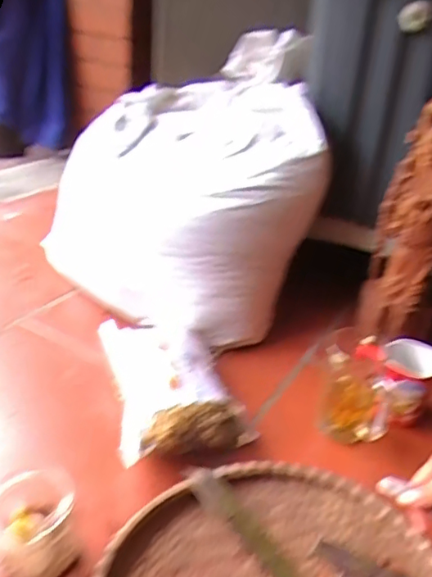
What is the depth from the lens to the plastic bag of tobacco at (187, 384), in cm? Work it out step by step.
Edge pixels: (105, 320), (132, 466)
Actual size across the view ≈ 19.0 cm
Size in the image = sqrt((132 - 105)^2 + (466 - 320)^2) = 148 px
Focal length ≈ 550 px
Distance = focal length * actual size / size in the image = 550 * 19.0 / 148 = 70.6 cm
